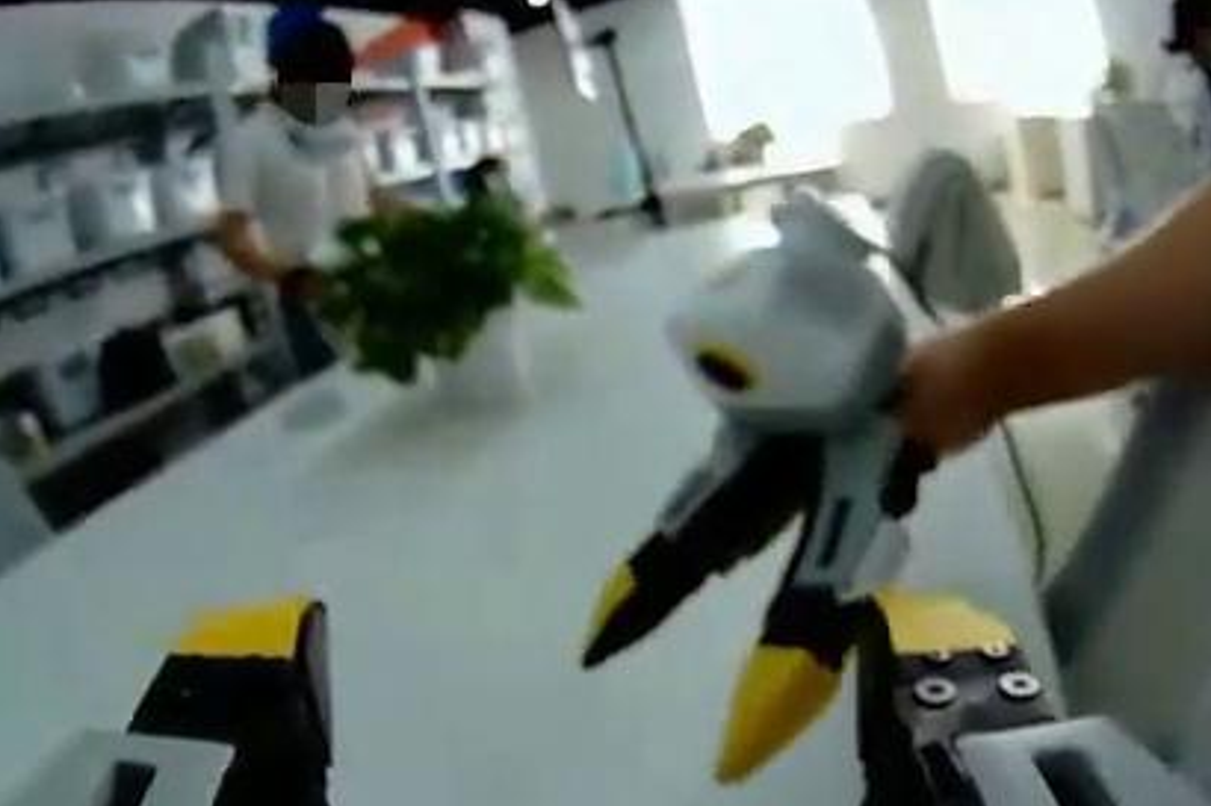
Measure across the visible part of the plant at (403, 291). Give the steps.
Physical size ≈ 30.5 cm
Edges: (332, 325), (535, 229)
Apparent size = sqrt((535 - 332)^2 + (325 - 229)^2) = 225 px
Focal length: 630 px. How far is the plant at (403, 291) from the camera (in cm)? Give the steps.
Depth = focal length * physical size / apparent size = 630 * 30.5 / 225 = 85.4 cm
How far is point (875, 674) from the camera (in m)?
0.082
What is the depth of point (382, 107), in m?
3.509
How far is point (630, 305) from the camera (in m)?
1.183
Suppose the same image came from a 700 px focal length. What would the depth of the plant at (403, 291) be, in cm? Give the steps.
Depth = focal length * physical size / apparent size = 700 * 30.5 / 225 = 94.9 cm
